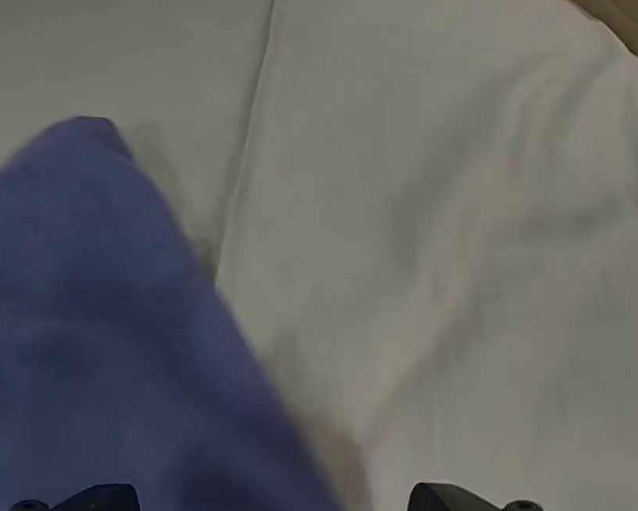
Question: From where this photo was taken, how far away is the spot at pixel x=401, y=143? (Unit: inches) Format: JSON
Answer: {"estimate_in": 8.6}

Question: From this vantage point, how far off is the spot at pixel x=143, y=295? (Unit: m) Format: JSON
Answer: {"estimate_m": 0.194}

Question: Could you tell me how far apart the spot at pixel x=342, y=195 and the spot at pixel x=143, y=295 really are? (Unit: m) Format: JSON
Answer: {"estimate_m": 0.102}

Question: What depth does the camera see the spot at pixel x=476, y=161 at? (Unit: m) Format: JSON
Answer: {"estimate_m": 0.215}

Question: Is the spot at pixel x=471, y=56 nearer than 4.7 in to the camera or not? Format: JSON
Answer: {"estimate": false}

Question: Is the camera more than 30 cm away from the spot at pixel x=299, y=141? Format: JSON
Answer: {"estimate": false}

